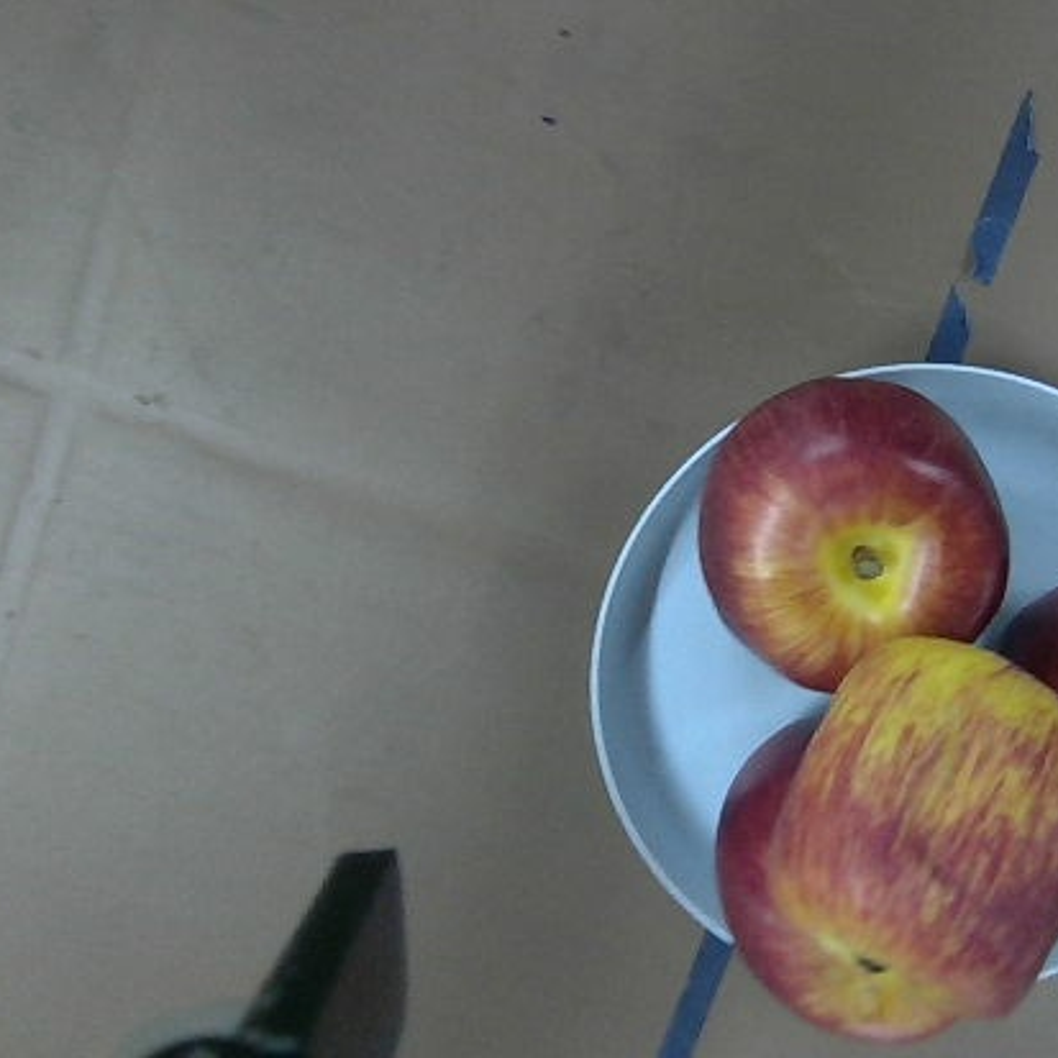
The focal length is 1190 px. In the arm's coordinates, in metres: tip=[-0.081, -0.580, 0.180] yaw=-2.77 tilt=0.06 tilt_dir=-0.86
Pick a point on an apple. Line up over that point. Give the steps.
Apple: pixel (851, 513)
Where the gripper would land: (731, 618)
Gap right in the picture ~ 0.026 m
Gap up in the picture ~ 0.036 m
Picture right, in the arm's axes = (cos(yaw), sin(yaw)) = (cos(-2.77), sin(-2.77)) = (-0.932, -0.363)
Picture up, in the arm's axes = (-sin(yaw), cos(yaw)) = (0.363, -0.932)
Move = gap right * picture right + gap up * picture up = 0.026 * (-0.932, -0.363) + 0.036 * (0.363, -0.932) = (-0.011, -0.043) m
Goal = tip + move = (-0.081, -0.580) + (-0.011, -0.043) = (-0.092, -0.623) m
Distance to move = sqrt((-0.011)**2 + (-0.043)**2) = 0.044 m
Lined up before moving (within 0.02 m)? 0.044 >= 0.02, so no
